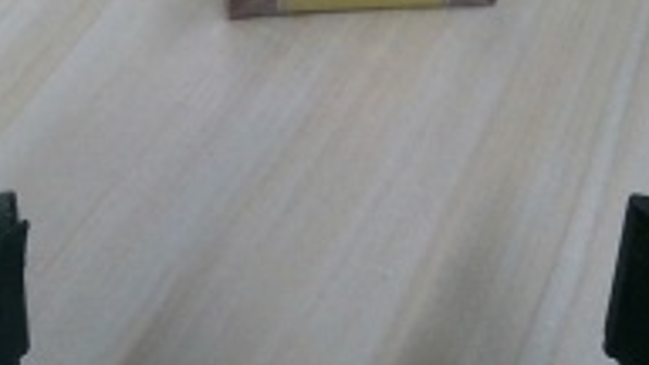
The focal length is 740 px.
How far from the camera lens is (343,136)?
147 millimetres

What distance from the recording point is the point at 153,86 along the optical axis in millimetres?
148

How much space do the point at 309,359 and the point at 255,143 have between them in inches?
1.72

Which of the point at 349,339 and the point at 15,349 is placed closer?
the point at 15,349

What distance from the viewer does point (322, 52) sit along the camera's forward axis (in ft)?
0.51

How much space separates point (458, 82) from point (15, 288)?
100 mm

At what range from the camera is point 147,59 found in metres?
0.15

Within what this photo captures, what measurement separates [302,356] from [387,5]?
0.253 ft

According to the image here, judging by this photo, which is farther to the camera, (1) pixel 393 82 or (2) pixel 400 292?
(1) pixel 393 82

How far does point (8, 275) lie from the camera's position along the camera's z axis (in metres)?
0.09

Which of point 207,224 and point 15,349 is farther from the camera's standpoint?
point 207,224

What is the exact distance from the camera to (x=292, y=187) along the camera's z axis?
0.14 meters

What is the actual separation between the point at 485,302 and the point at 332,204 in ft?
0.11

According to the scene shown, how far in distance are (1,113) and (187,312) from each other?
0.06 metres

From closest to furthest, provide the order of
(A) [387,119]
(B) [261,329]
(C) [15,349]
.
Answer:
(C) [15,349]
(B) [261,329]
(A) [387,119]

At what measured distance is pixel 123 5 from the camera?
6.17 inches

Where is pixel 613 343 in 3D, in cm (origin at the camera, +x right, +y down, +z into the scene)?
(3.7, 2.1, 9.9)

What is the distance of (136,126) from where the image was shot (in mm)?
144

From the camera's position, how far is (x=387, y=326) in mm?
131

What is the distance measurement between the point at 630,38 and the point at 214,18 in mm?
90

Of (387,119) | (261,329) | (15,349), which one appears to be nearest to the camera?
(15,349)

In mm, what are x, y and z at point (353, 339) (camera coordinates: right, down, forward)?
(5, 27, 129)

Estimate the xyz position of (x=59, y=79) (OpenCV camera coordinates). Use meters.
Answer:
(-0.055, -0.021, 0.147)
